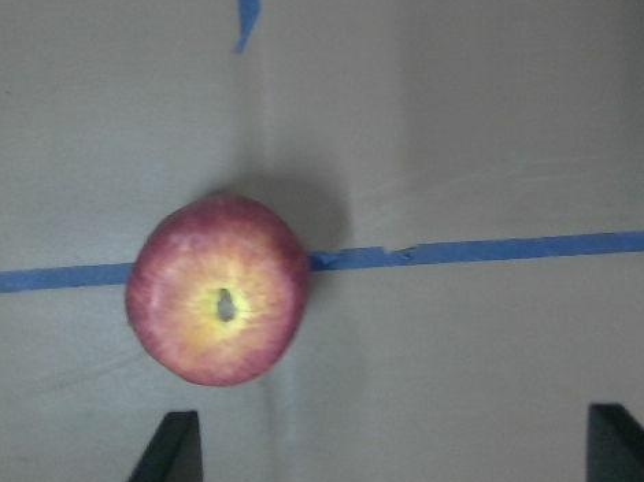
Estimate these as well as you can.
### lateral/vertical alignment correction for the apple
5.9 cm left, then 1.6 cm up

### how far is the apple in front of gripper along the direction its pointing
8.5 cm

